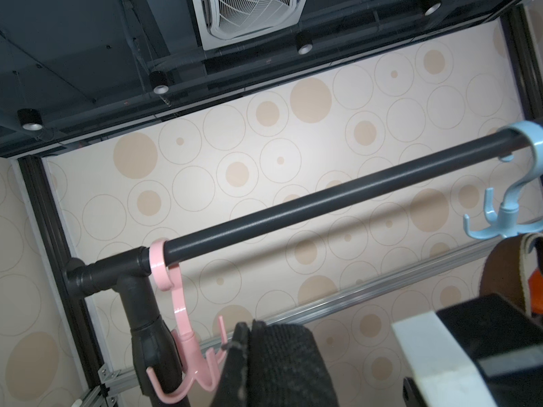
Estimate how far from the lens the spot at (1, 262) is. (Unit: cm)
36.8
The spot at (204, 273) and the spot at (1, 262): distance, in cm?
37.5
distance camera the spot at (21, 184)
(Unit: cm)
44.5
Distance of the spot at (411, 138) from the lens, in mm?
614
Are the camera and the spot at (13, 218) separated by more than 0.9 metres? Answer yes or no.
no
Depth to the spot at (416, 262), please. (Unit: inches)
24.5
